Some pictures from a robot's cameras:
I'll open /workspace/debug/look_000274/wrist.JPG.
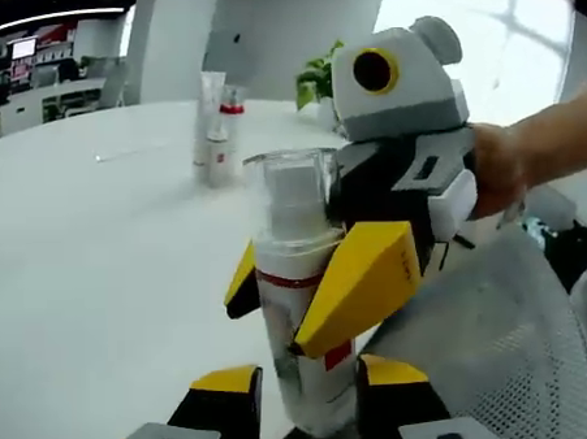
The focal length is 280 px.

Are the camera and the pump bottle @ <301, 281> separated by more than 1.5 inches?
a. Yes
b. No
a
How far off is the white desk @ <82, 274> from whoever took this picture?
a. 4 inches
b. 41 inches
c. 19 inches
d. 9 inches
d
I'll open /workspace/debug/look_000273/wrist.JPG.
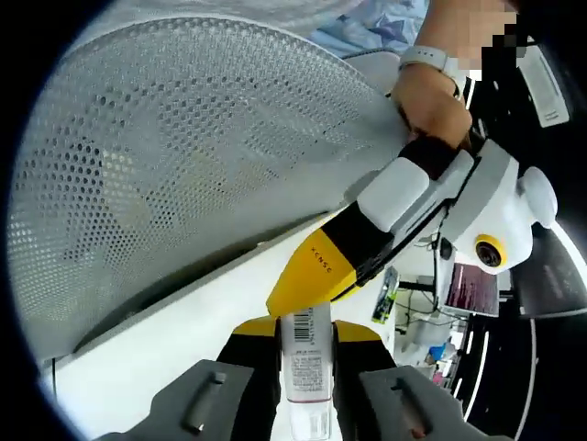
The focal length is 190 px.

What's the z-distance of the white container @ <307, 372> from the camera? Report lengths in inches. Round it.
3 inches
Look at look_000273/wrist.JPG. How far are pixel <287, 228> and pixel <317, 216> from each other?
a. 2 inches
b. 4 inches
a
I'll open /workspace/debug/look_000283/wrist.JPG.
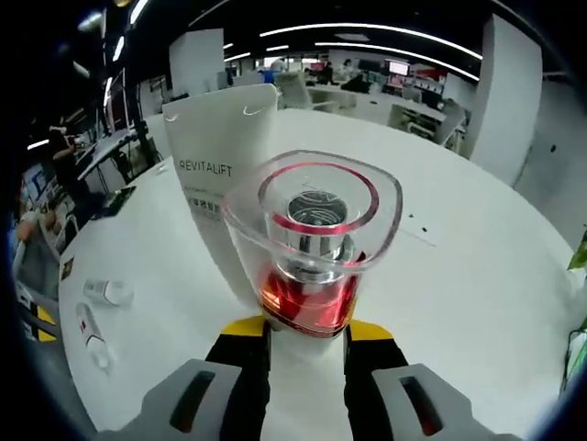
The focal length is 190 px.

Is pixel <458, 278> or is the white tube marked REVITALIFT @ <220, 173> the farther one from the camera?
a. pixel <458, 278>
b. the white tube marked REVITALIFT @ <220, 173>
a
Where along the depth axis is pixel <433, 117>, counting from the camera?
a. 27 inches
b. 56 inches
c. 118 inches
b
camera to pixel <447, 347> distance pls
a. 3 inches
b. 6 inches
b
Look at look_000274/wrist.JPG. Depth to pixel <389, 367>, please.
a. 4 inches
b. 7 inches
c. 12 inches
a
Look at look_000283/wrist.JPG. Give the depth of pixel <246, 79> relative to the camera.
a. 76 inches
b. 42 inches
a
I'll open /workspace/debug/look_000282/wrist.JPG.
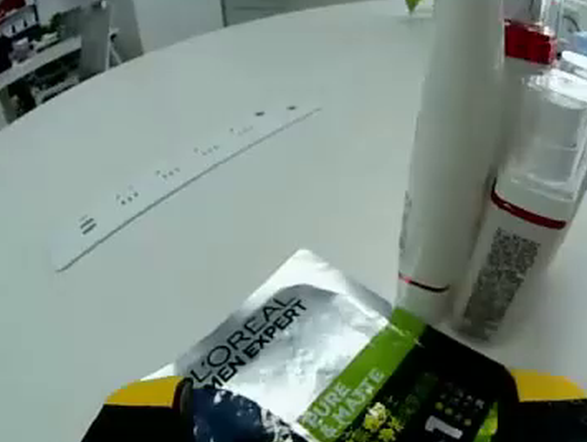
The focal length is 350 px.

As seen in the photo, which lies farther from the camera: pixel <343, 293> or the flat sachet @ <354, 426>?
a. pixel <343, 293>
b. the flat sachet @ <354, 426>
a
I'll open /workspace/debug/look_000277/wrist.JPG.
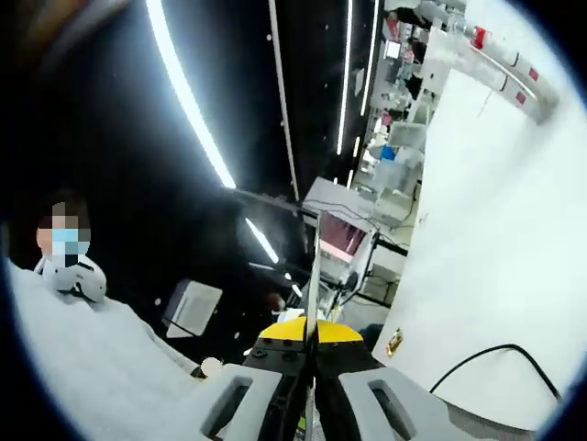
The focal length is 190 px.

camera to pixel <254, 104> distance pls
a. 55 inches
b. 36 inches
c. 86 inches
c
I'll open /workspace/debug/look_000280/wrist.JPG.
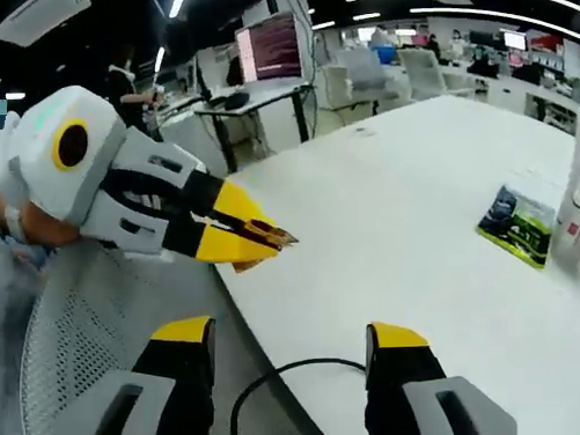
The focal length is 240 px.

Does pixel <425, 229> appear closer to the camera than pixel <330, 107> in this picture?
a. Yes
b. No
a
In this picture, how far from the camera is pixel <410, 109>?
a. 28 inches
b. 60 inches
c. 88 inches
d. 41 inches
a
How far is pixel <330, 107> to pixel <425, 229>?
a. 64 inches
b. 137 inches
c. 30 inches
b
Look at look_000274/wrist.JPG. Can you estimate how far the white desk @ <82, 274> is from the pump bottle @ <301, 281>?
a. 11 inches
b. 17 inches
a
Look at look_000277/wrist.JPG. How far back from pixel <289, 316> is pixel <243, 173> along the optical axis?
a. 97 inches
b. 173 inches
a
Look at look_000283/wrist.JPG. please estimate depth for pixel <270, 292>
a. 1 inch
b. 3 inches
b
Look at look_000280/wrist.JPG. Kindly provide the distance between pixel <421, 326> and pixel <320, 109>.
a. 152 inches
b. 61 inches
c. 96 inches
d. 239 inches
a
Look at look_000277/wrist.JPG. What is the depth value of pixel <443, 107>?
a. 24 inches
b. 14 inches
a
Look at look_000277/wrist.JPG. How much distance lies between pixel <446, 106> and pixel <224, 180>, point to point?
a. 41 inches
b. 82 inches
b
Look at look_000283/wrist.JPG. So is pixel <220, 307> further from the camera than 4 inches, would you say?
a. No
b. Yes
b
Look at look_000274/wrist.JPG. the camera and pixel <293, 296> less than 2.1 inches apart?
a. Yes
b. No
b
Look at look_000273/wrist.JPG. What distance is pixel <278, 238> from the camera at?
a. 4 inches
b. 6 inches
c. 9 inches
c
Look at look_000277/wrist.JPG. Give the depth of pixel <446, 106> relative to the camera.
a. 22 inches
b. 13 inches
a
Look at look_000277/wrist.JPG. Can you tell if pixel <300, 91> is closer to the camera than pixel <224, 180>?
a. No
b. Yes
a
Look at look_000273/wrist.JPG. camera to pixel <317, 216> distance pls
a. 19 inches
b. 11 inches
b
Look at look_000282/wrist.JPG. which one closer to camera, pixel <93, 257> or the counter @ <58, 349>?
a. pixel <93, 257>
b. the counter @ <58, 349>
b
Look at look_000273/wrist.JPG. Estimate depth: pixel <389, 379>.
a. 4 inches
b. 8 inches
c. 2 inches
c
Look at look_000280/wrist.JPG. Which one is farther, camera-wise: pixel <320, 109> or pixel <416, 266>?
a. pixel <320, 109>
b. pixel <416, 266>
a
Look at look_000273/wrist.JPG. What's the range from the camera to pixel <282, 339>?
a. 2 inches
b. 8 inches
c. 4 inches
c
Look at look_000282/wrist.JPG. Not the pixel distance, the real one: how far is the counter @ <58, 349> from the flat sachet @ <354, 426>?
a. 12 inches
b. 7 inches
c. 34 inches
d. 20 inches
b
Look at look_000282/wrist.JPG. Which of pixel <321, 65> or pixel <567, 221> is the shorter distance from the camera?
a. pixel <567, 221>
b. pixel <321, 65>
a
